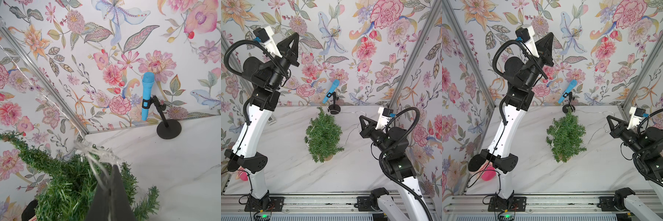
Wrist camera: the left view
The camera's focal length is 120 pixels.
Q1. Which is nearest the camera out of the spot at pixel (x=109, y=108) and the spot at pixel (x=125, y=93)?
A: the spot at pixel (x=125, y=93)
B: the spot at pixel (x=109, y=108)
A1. A

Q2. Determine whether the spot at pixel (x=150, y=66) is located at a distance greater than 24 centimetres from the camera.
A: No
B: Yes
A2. B

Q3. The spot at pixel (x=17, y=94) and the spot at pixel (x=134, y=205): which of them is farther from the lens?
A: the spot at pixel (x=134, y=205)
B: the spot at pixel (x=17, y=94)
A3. B

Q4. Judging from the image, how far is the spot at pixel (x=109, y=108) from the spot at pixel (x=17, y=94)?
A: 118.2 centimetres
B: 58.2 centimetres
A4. B

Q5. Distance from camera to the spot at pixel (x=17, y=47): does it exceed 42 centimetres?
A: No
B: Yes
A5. B

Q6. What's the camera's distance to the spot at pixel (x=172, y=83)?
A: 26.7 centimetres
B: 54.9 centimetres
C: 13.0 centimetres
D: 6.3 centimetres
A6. B

